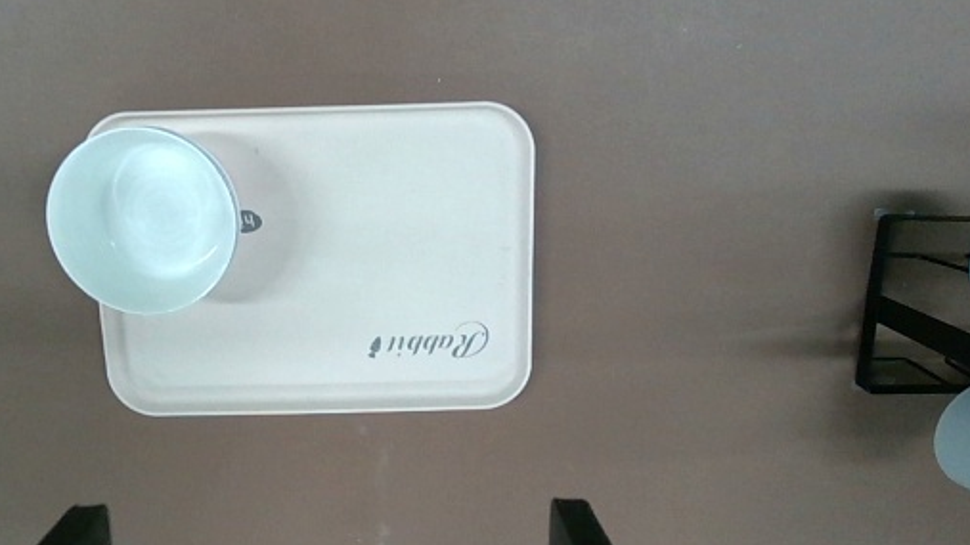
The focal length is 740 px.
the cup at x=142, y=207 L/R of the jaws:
left
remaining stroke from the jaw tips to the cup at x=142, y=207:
0.344 m
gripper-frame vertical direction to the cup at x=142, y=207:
up
